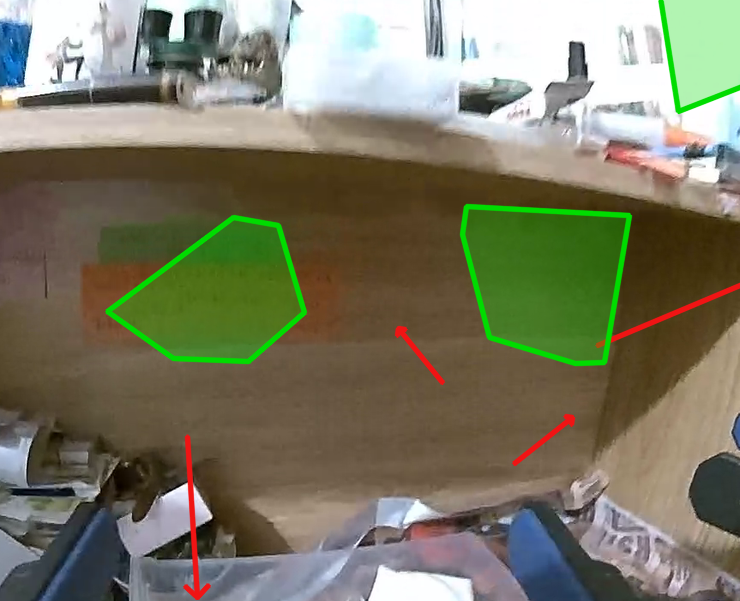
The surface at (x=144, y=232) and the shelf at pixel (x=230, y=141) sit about 22.5 cm from each other.
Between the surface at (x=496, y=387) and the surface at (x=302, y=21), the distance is 40.1 cm.
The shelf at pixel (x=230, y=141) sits 18.1 cm from the camera.
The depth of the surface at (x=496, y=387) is 50.1 cm.
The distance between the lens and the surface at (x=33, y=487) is 27.4 cm.
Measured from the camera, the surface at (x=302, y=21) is 17.9 cm away.
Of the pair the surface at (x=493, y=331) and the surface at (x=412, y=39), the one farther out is the surface at (x=493, y=331).
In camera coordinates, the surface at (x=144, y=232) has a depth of 37.2 cm.
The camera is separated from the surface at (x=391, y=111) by 18.3 cm.
